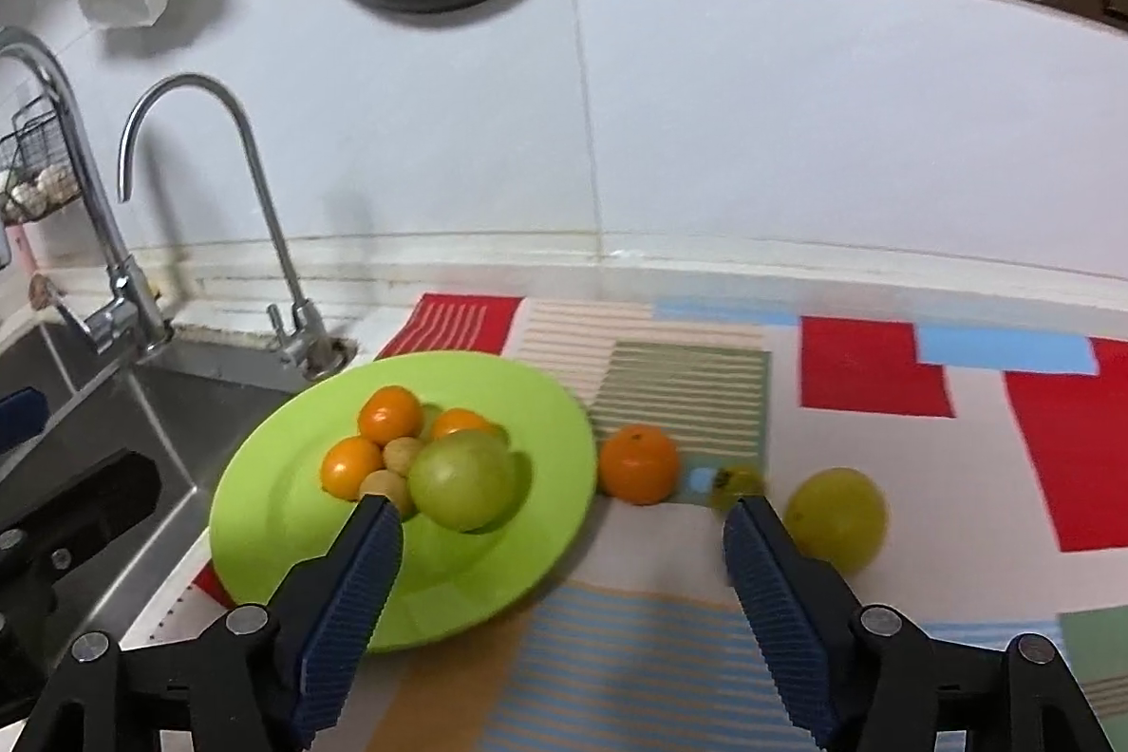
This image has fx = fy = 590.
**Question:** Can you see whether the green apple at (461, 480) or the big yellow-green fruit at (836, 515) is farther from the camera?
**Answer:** That would be the green apple.

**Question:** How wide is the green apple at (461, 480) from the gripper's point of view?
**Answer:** Something like 52 mm.

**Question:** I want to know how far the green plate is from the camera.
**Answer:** Approximately 290 mm.

